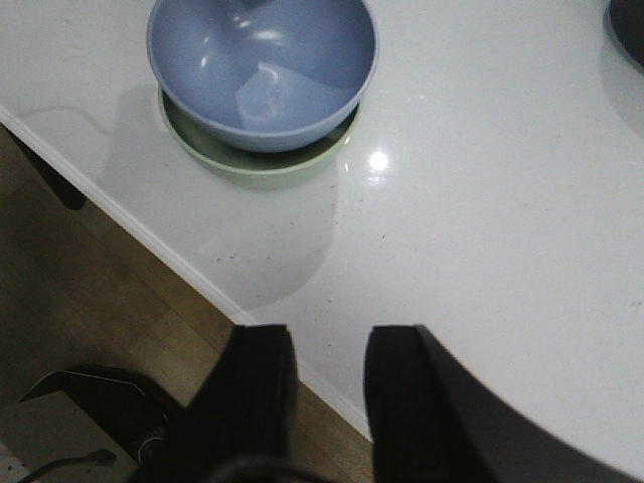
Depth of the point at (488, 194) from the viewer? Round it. Looks like 37 cm.
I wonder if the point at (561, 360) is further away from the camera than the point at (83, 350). nope
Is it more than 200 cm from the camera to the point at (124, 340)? nope
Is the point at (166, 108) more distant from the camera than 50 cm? nope
